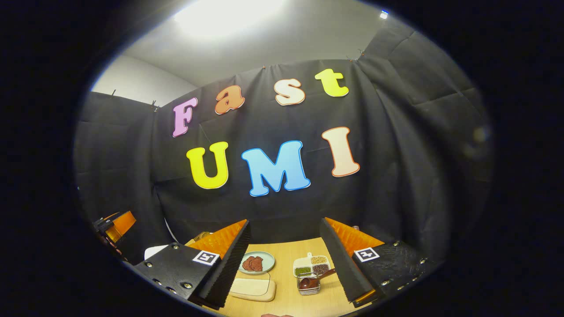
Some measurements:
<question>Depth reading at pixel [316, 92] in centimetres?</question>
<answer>81.2</answer>
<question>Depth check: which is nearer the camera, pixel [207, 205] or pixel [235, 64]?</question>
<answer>pixel [207, 205]</answer>
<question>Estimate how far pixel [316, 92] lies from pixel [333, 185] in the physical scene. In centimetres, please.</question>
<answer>67.4</answer>
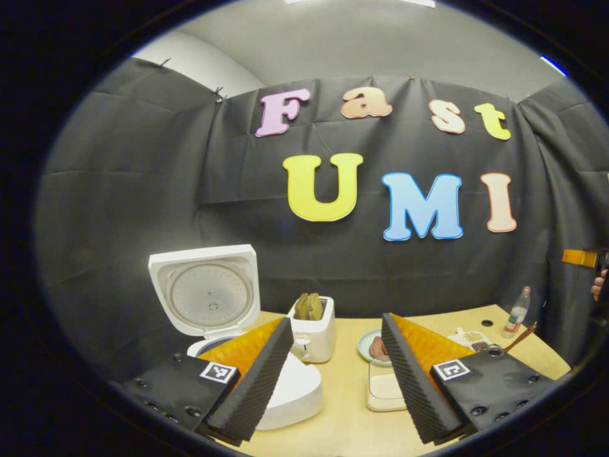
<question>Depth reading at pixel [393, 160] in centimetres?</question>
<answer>76.1</answer>
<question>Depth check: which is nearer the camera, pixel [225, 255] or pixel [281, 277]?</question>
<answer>pixel [225, 255]</answer>
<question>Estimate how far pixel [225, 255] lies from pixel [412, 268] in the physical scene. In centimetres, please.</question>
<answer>71.2</answer>
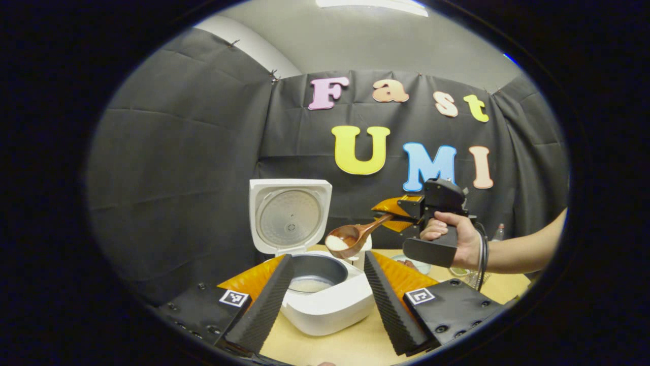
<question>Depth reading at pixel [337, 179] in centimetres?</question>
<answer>95.5</answer>
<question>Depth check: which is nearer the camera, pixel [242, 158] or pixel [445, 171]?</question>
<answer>pixel [445, 171]</answer>
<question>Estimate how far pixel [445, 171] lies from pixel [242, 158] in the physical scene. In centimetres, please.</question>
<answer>123.6</answer>
